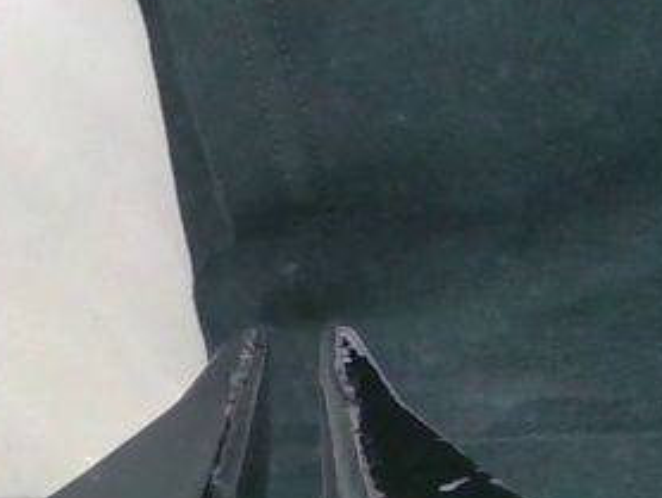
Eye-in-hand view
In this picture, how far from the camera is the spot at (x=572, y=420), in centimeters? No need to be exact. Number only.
17

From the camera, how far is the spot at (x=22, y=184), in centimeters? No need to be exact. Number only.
19

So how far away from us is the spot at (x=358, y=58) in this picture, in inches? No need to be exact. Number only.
6

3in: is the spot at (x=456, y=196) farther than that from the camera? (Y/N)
Y

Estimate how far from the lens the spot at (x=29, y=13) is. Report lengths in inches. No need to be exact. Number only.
7

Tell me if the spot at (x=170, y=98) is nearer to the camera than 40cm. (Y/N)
Y

